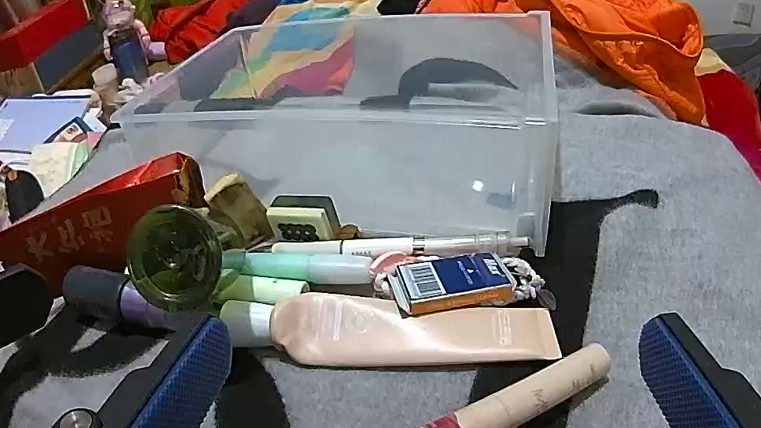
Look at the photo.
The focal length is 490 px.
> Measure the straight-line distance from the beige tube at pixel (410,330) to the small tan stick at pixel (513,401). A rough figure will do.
2 inches
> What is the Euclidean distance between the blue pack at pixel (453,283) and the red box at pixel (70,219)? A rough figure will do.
8 inches
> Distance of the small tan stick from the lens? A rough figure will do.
6 inches
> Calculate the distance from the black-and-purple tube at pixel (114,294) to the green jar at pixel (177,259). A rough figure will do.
3 inches
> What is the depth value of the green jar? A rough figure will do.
7 inches
